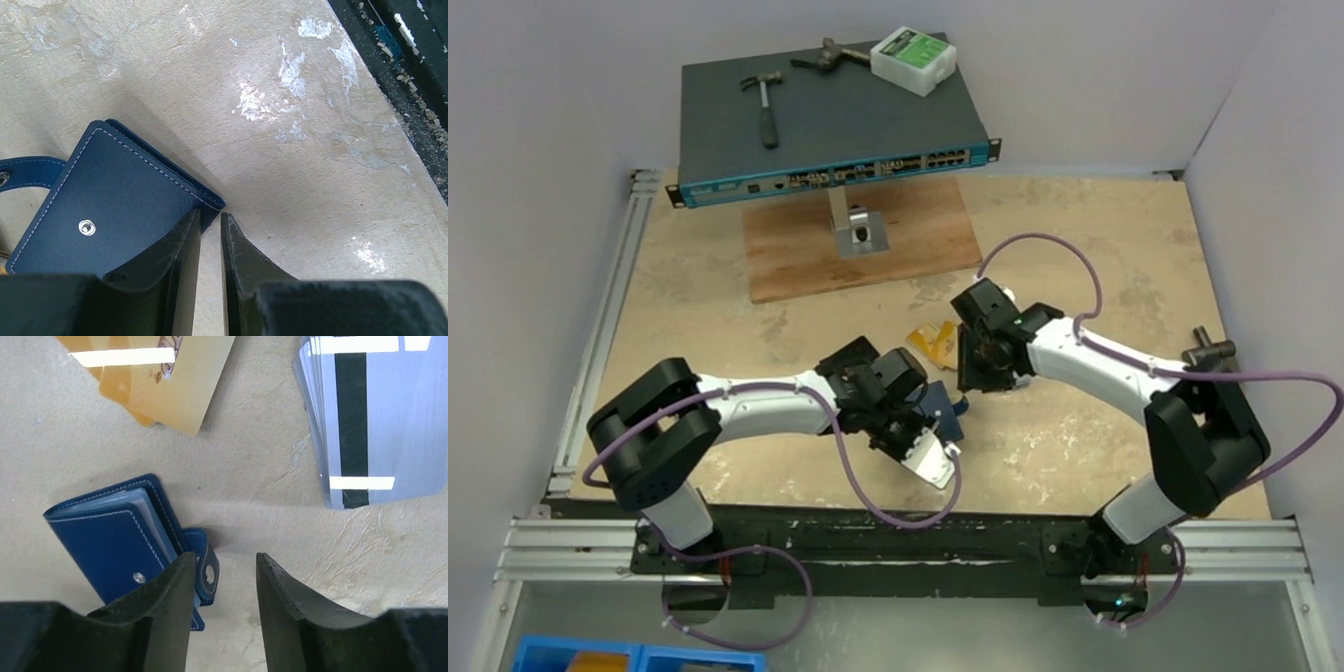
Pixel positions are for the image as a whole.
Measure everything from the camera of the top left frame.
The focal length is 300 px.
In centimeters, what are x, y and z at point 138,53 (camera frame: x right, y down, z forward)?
(-4.3, -5.9, 15.4)

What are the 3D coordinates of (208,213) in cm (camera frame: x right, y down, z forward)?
(-0.8, 2.2, 14.7)

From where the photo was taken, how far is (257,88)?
0.467ft

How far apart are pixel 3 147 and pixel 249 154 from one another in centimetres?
15.7

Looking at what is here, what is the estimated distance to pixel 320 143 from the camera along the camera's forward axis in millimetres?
140

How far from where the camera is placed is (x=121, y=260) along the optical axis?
15.4cm

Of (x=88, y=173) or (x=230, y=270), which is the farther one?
(x=88, y=173)

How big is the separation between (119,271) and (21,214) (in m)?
0.16

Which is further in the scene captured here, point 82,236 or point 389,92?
point 82,236

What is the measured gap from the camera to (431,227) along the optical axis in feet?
0.44

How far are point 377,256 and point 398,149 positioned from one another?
0.05 meters

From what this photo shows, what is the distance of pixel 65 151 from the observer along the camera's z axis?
0.18m

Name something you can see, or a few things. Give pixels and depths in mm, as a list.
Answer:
- navy card holder (114,188): 145 mm

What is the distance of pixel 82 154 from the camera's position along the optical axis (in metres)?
0.14

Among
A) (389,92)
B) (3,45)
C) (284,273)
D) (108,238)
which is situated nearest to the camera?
(284,273)

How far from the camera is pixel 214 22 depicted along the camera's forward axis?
141mm

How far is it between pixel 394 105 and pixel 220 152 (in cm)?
8.2

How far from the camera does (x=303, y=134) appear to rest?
0.14m
